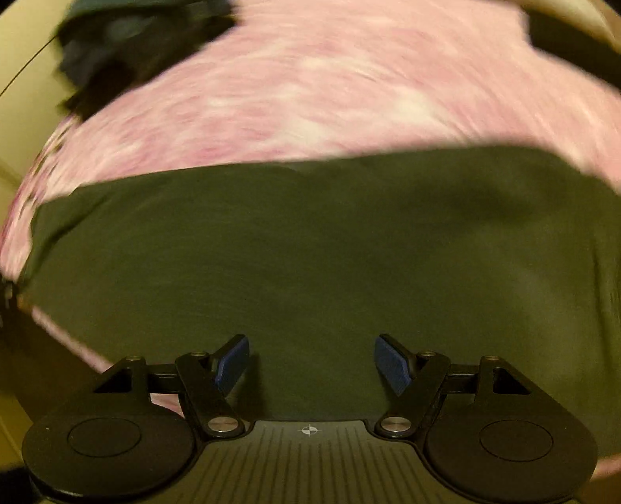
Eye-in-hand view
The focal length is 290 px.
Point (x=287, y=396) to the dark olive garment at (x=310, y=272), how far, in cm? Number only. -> 8.4
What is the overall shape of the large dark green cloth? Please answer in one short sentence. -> The cloth is roughly rectangular.
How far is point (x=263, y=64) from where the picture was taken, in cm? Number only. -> 38.6
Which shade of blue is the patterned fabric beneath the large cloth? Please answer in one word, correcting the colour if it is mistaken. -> Pink
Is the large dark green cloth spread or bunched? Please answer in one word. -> Spread
